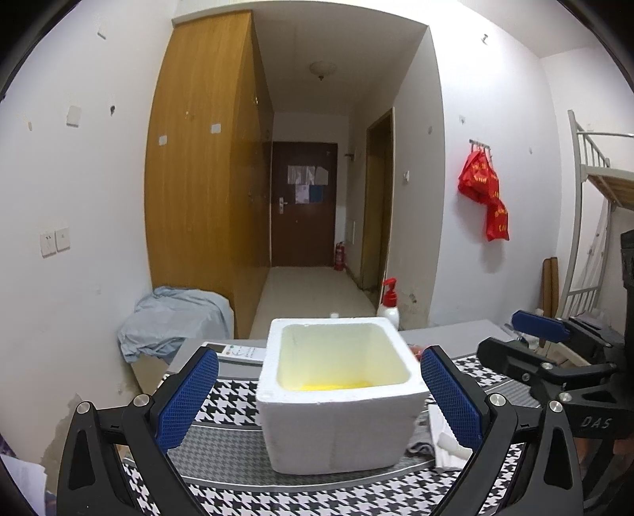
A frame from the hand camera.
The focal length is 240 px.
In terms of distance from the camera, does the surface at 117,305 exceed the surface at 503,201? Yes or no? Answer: No
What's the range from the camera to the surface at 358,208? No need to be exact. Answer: 3.1 m
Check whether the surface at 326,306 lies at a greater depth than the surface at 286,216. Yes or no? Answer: No
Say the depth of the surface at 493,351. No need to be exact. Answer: 0.1 m
